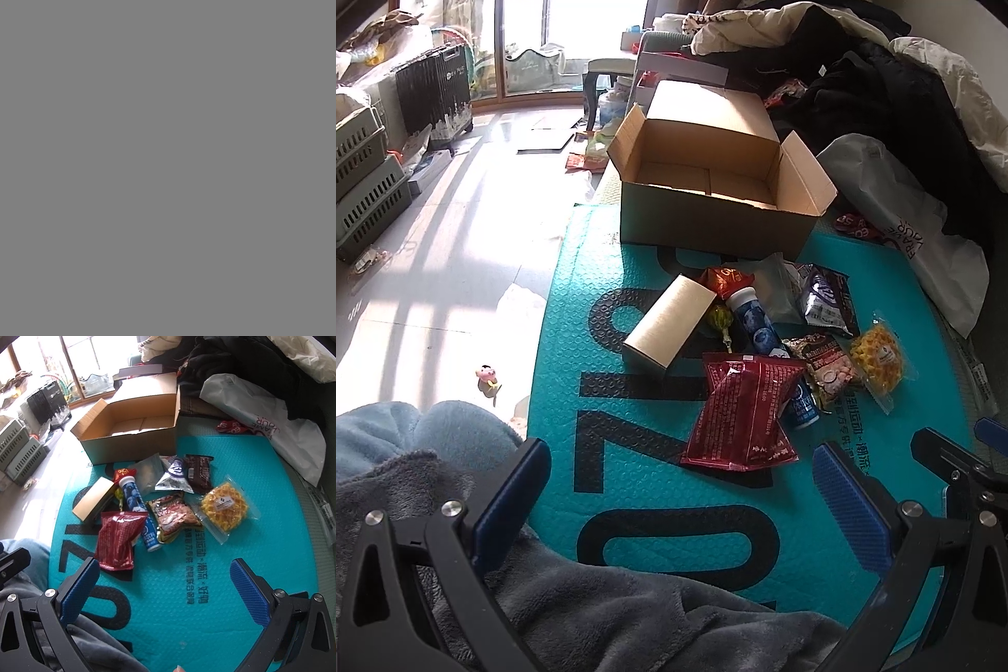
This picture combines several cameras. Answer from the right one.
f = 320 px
The z-distance from the camera to the teal mat at pixel [659, 512] is 23 centimetres.
The estimated depth of the yellow waffle pack at pixel [879, 357] from the camera is 31 centimetres.
The distance from the camera to the blue tube at pixel [758, 326] minus the distance to point [759, 423] comes out to 5 centimetres.
Between the small tan box at pixel [670, 323] and point [827, 109], the lens is nearest to the small tan box at pixel [670, 323].
In this image, the depth of the red packet at pixel [744, 411] is roughly 26 centimetres.
Ranking point [924, 310] and point [643, 320] by depth, the farther comes out as point [924, 310].
